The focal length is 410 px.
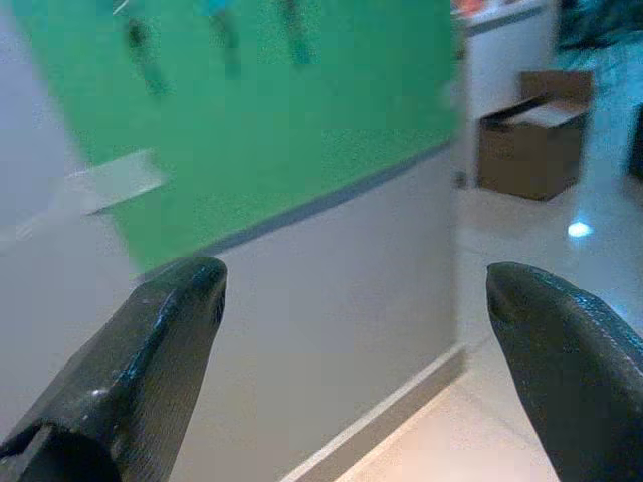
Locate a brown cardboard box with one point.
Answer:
(532, 134)

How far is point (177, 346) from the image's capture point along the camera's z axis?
0.07 metres

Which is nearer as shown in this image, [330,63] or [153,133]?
[153,133]

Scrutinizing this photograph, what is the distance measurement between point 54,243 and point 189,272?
0.40 m

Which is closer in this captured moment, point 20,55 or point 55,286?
point 20,55

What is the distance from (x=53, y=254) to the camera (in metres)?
0.41

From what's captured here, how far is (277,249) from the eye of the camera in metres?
0.57

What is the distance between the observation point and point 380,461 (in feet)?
2.85

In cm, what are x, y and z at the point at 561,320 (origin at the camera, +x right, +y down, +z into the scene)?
(4.3, 1.4, 7.4)

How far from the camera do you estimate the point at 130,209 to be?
43.2 cm

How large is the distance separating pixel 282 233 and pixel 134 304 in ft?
1.61

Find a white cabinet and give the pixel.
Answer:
(507, 45)

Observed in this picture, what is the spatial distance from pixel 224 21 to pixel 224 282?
414 millimetres

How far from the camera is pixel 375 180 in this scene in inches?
25.14

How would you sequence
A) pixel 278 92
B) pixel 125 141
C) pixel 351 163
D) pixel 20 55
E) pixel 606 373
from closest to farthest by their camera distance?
1. pixel 606 373
2. pixel 20 55
3. pixel 125 141
4. pixel 278 92
5. pixel 351 163

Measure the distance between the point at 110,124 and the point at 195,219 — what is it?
0.438 ft

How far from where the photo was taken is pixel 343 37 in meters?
0.51

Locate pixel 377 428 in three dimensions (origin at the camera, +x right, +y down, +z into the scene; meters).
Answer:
(0.107, 0.384, 0.850)

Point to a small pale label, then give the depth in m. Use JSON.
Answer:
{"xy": [112, 181], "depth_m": 0.414}

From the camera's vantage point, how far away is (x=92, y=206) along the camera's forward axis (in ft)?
1.35
